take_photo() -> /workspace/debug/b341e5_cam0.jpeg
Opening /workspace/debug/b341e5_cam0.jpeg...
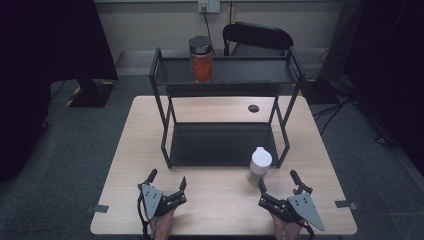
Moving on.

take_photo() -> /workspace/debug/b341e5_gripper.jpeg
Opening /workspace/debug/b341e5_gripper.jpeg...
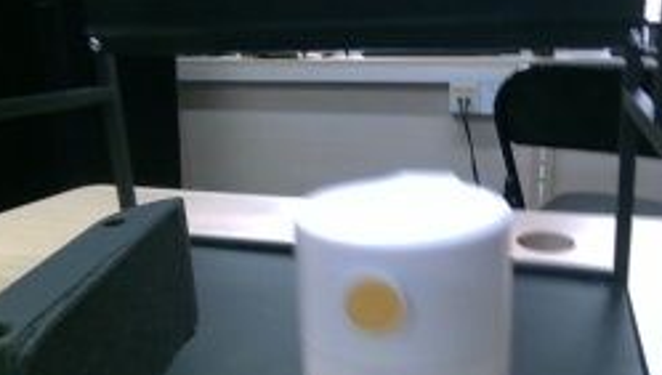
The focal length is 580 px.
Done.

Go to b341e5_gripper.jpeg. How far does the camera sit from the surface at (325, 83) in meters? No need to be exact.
1.8m

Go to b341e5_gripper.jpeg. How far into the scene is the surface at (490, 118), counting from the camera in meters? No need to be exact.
1.6m

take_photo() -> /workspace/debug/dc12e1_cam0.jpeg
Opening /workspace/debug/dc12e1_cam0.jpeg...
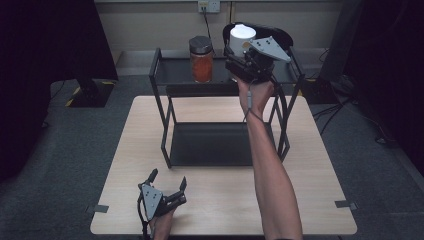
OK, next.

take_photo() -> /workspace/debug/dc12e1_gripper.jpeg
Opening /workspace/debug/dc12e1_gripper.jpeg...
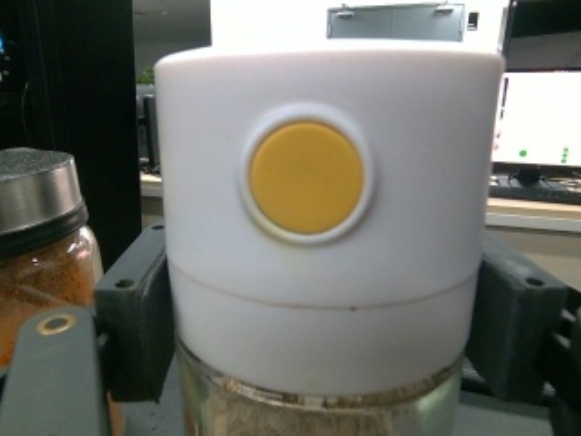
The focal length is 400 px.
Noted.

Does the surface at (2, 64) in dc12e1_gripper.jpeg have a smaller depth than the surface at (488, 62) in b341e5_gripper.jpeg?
yes

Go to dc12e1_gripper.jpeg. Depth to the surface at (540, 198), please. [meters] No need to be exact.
1.4m

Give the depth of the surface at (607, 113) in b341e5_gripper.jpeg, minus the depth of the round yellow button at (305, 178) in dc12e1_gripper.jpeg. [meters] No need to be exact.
1.0m

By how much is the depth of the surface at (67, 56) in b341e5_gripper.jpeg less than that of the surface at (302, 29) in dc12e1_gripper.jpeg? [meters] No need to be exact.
2.5m

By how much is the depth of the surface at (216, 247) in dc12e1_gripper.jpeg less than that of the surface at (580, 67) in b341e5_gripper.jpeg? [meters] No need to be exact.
1.0m

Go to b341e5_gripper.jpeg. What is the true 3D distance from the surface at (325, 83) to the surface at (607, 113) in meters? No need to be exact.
0.9m

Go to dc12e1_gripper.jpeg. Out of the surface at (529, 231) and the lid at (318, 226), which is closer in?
the lid at (318, 226)

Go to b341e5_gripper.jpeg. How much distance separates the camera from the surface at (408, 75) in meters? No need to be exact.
1.7m

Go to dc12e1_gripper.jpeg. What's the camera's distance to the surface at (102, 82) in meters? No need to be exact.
1.4m

